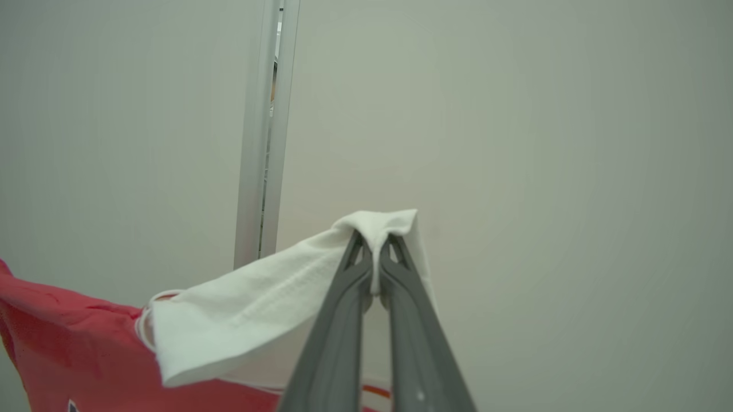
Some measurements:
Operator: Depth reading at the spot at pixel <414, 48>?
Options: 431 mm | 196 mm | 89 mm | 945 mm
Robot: 431 mm
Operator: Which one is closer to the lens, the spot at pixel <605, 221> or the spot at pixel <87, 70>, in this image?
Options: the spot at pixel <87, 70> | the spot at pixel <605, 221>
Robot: the spot at pixel <605, 221>
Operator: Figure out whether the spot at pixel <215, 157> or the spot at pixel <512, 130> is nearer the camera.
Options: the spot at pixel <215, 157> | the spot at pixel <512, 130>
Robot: the spot at pixel <512, 130>
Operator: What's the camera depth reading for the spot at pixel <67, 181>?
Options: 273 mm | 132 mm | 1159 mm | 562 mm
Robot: 562 mm
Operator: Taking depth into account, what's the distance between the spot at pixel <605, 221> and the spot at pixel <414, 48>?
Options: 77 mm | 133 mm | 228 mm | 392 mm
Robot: 392 mm
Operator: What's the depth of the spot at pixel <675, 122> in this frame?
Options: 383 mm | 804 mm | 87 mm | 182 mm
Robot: 383 mm
